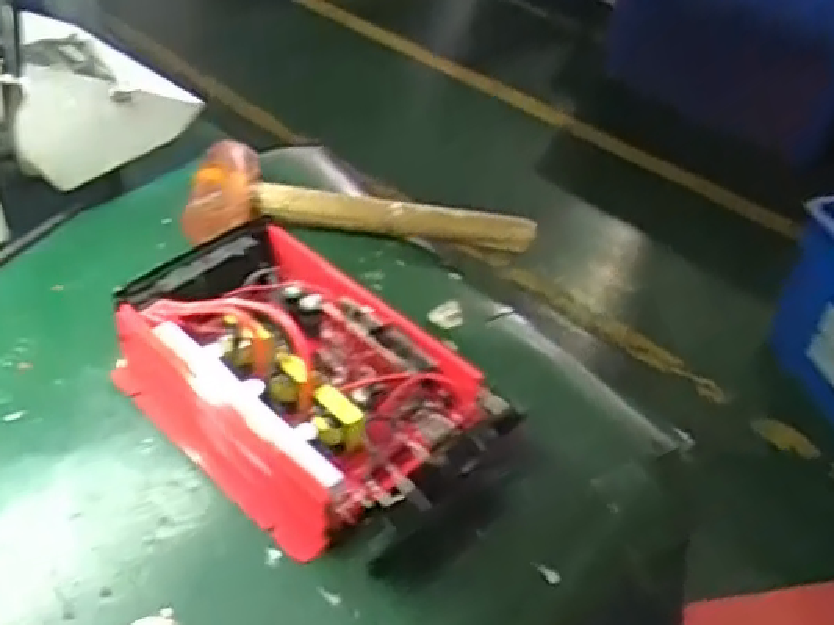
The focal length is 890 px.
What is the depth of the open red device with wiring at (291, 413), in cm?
59.0
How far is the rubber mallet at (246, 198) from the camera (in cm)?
73.8
